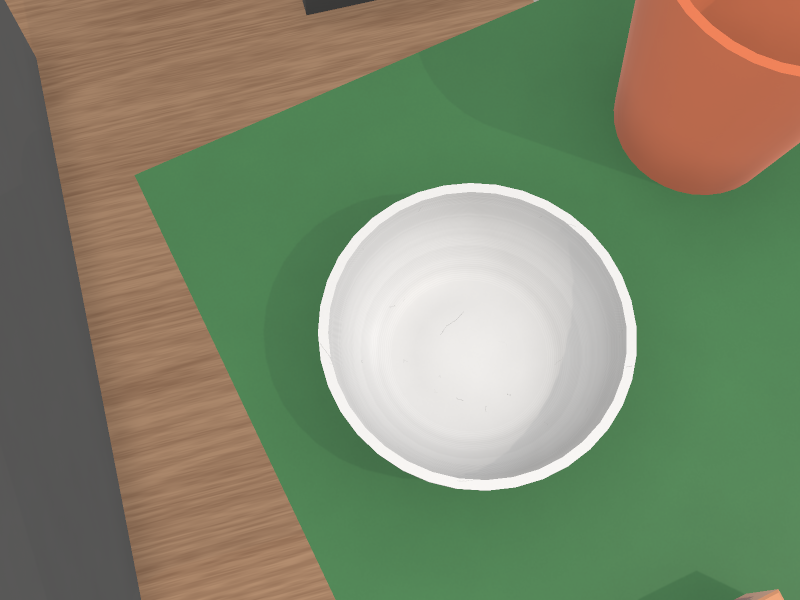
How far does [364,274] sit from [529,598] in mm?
111

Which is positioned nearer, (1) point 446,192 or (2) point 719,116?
(2) point 719,116

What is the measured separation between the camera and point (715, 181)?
35.8 cm

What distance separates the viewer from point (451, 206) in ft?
1.121

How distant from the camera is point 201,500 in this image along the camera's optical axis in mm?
1095

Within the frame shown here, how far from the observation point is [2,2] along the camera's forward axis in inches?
43.92

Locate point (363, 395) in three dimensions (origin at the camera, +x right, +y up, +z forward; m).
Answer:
(-0.011, -0.029, 0.333)

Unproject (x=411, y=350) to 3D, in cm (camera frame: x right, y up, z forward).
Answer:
(0.4, -1.6, 34.8)

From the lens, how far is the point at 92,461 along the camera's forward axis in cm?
99.5

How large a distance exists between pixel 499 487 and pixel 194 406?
0.853 m

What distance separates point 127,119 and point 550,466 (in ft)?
3.308

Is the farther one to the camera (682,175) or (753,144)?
(682,175)

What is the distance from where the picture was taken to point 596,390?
0.332 m

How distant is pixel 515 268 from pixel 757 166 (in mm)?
83

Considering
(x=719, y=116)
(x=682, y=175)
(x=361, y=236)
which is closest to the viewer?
(x=719, y=116)

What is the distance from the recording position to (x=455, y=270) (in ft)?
1.165

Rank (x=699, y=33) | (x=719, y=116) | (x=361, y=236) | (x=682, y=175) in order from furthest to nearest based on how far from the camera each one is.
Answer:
(x=682, y=175)
(x=361, y=236)
(x=719, y=116)
(x=699, y=33)

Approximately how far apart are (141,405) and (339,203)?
2.649 ft

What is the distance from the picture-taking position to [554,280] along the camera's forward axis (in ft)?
1.145

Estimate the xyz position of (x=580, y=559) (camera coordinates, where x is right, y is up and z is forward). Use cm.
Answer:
(5.6, -8.0, 33.4)

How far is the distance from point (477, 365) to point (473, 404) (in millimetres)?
13

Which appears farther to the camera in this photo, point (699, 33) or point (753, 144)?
point (753, 144)

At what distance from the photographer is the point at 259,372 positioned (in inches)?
13.72
